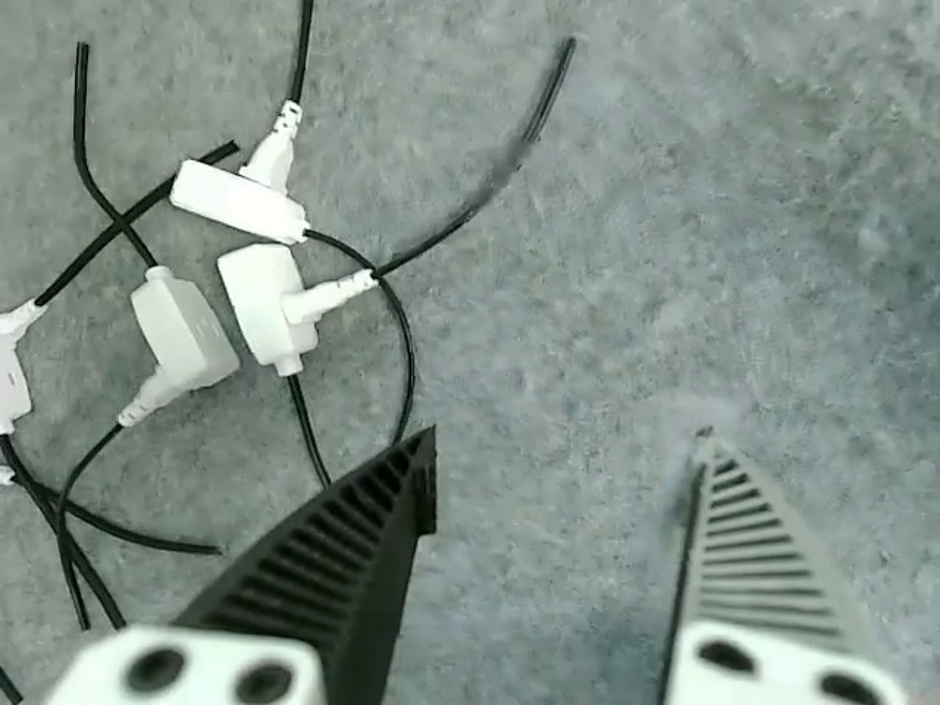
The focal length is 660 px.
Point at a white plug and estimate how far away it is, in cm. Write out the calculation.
Location: (184, 334)
Opposite edges: (131, 297), (180, 394)
Size in the image = sqrt((180 - 131)^2 + (394 - 297)^2) = 109 px
True size: about 4.7 cm
Depth = focal length * true size / size in the image = 660 * 4.7 / 109 = 28.5 cm
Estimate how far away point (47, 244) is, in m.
0.332
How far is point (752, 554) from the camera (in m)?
0.091
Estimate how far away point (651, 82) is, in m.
0.256
